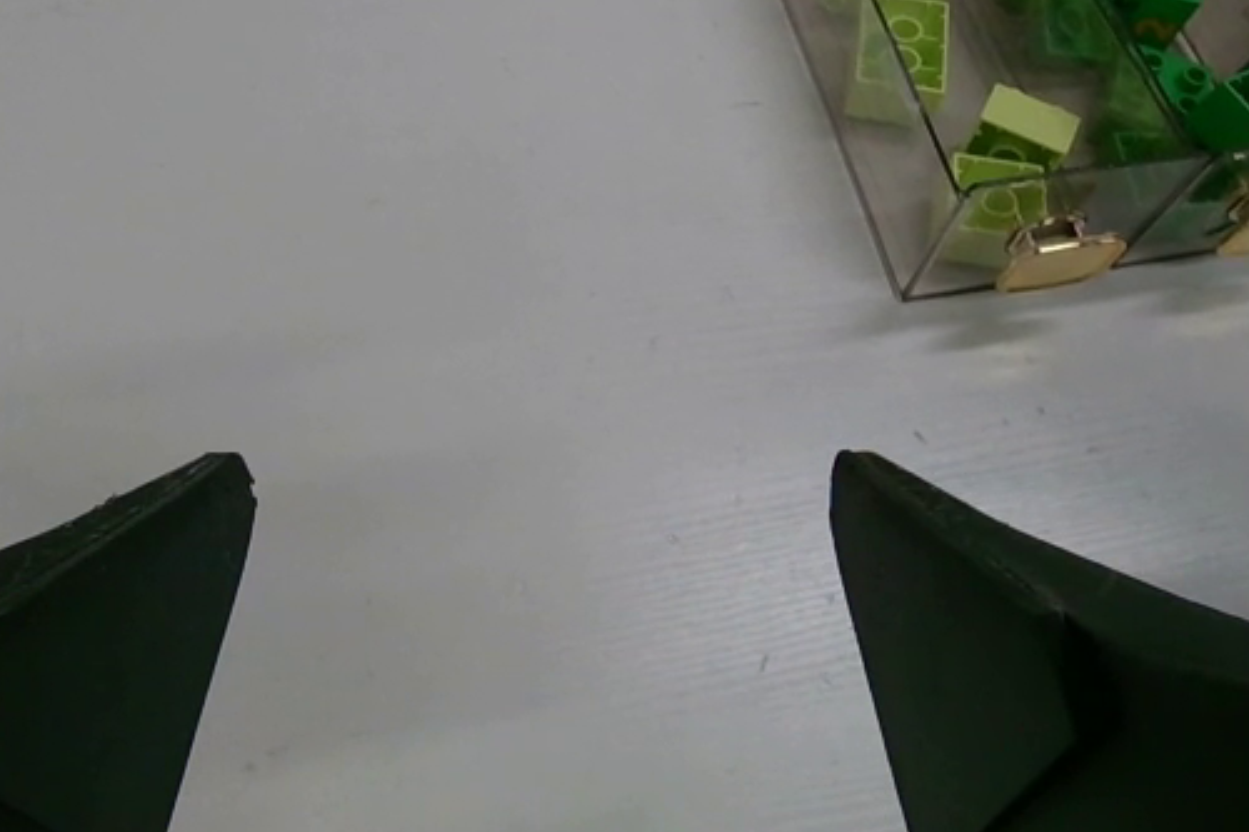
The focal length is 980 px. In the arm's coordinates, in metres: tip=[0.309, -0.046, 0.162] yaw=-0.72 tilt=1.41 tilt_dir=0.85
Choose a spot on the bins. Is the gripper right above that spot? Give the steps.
Bins: at (813, 28)
Where the gripper would land: (549, 686)
Gap right in the picture ≈ 0.104 m
Gap up in the picture ≈ 0.250 m
Picture right, in the arm's axes = (cos(yaw), sin(yaw)) = (cos(-0.72), sin(-0.72)) = (0.752, -0.659)
Picture up, in the arm's axes = (-sin(yaw), cos(yaw)) = (0.659, 0.752)
Move = gap right × picture right + gap up × picture up = 0.104 × (0.752, -0.659) + 0.250 × (0.659, 0.752) = (0.243, 0.119) m
New position = tip + move = (0.309, -0.046) + (0.243, 0.119) = (0.552, 0.073) m
Length of the move = √(0.243² + 0.119²) = 0.271 m
Lined up (within 0.02 m)? 0.271 ≥ 0.02, so no
